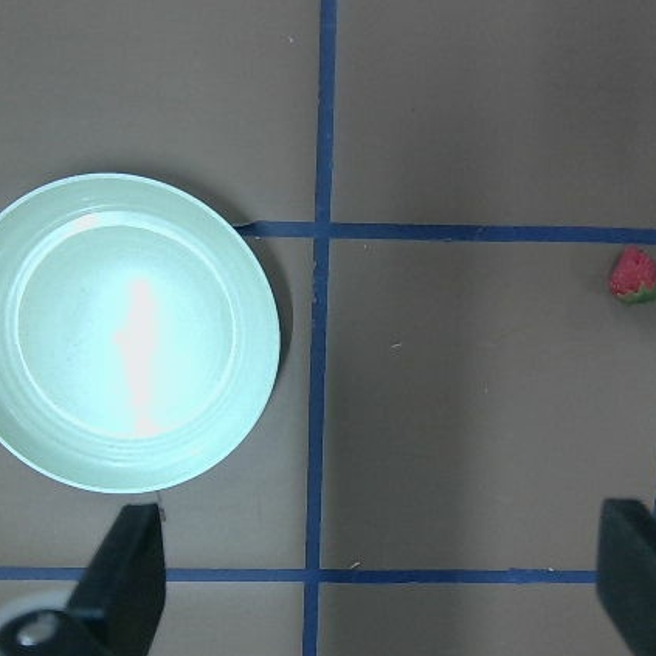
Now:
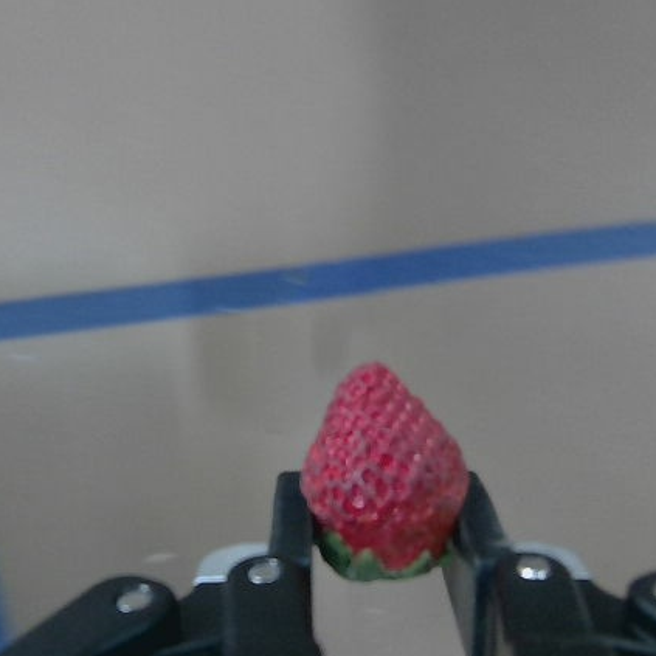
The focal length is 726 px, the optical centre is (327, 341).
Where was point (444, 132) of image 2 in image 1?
[550, 178]
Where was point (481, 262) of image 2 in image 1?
[559, 235]
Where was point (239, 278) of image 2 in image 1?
[458, 227]
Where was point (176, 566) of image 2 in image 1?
[407, 351]
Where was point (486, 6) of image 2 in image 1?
[573, 131]
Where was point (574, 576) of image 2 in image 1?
on the gripper
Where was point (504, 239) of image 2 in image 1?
[570, 226]
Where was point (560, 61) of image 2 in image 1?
[601, 155]
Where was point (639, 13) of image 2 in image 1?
[637, 140]
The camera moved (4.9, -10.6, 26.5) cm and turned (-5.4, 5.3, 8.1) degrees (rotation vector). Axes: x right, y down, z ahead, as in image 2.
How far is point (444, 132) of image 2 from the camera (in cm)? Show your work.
In image 1: (550, 178)
Lens distortion: small
Corrected for the turn = (550, 178) rotated by (5.4, -5.3, -8.1) degrees = (454, 83)
Shift in y = 83 - 132 = -49 px
Pixels from centre = 83 - 341 = -258 px
Depth = (focal length * move down - pixels from centre * move ahead) / shift = (726 * (-10.6) - (-258) * 26.5) / (-49) = (-7695.6 - (-6837)) / (-49) = -858.6 / (-49) = 17.5 cm
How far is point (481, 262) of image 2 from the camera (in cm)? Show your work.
In image 1: (559, 235)
Lens distortion: small
Corrected for the turn = (559, 235) rotated by (5.4, -5.3, -8.1) degrees = (469, 140)
Shift in y = 140 - 262 = -122 px
Pixels from centre = 140 - 341 = -201 px
Depth = (focal length * move down - pixels from centre * move ahead) / shift = (726 * (-10.6) - (-201) * 26.5) / (-122) = (-7695.6 - (-5326.5)) / (-122) = -2369.1 / (-122) = 19.4 cm
